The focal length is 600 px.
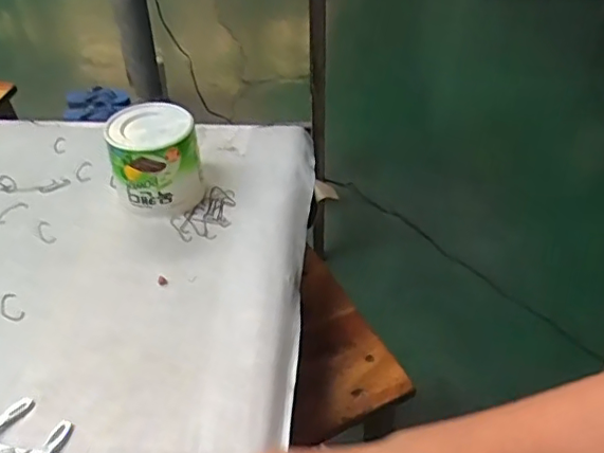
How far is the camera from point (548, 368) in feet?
5.272

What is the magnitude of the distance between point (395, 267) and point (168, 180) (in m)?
1.230

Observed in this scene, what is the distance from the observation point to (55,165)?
29.51 inches

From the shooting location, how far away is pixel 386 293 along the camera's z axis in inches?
66.86

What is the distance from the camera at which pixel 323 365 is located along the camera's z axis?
71.6cm

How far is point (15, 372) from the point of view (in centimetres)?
52.1

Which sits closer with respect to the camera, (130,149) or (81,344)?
(81,344)

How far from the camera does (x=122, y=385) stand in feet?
1.666

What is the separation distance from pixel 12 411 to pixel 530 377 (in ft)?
4.661

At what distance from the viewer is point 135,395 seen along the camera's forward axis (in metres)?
0.501

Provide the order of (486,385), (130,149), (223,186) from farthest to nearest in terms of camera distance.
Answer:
(486,385)
(223,186)
(130,149)

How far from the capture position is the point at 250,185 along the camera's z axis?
2.327ft

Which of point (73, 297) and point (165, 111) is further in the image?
point (165, 111)

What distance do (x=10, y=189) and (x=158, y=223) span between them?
0.195m

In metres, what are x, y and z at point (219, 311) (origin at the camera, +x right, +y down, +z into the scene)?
(-0.077, 0.079, 0.563)

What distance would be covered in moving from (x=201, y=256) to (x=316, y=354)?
0.198 meters

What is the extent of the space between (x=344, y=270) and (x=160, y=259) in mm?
1171

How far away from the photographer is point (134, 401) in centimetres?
49.6

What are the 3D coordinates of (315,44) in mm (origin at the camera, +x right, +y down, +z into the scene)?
(30, -392, 1298)

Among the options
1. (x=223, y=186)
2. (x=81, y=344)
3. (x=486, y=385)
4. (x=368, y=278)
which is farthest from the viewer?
(x=368, y=278)

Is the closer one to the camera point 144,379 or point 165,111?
point 144,379

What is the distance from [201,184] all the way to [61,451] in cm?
32.2

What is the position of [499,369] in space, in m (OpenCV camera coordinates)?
(0.536, 0.388, 1.611)
